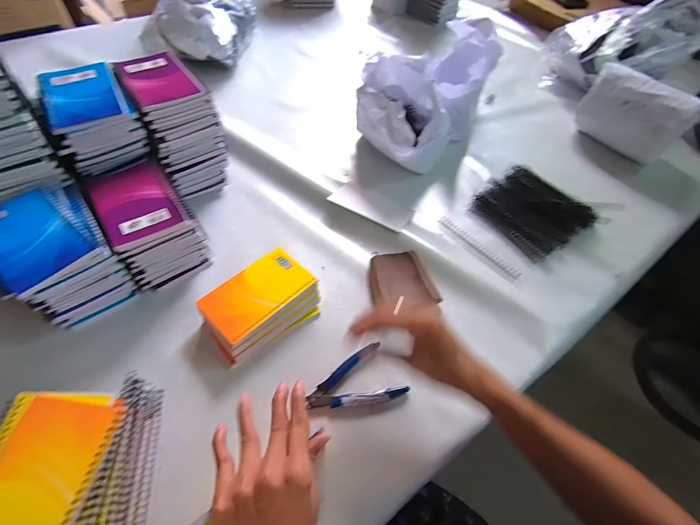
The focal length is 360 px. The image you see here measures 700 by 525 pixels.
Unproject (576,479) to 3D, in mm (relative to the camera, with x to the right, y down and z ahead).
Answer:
(201, 193, 321)

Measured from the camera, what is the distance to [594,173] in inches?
27.98

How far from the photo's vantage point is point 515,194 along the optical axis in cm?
61.5

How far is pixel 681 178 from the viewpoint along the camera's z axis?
67.5 centimetres

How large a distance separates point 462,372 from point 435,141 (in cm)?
42.3

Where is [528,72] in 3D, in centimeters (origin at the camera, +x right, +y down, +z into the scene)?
(50.3, -53.4, 101.6)

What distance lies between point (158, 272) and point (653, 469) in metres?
1.57

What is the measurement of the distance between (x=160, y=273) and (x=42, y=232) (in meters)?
0.13

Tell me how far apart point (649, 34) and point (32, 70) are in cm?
138.5

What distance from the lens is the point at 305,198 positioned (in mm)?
614

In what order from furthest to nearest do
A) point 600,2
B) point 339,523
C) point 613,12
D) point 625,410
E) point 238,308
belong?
1. point 625,410
2. point 600,2
3. point 613,12
4. point 238,308
5. point 339,523

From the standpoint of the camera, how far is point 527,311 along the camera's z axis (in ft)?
1.63

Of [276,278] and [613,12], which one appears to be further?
[613,12]

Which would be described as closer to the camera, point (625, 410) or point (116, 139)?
point (116, 139)

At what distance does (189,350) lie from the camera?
1.461ft

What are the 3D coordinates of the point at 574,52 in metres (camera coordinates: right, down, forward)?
(0.508, -0.474, 0.818)

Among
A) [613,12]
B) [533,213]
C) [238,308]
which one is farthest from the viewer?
[613,12]

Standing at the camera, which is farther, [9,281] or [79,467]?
[9,281]

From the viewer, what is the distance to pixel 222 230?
56.8cm

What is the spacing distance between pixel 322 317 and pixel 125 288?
0.25m

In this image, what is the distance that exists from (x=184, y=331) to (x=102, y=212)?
177 mm

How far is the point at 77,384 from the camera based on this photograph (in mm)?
446

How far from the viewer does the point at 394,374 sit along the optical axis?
0.42 m
